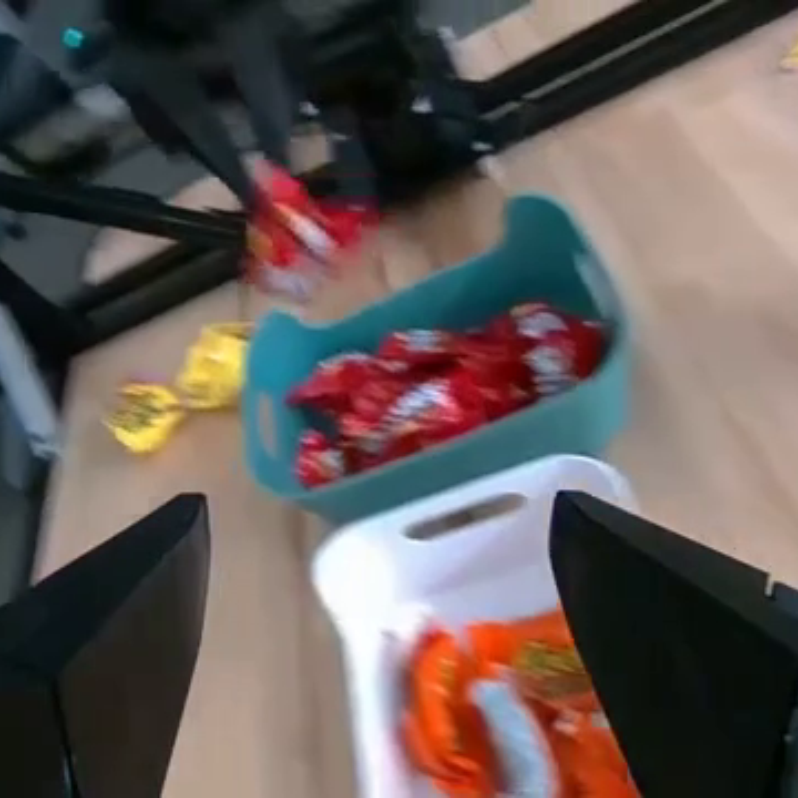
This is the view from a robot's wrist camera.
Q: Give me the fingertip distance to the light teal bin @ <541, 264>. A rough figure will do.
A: 0.35 metres.
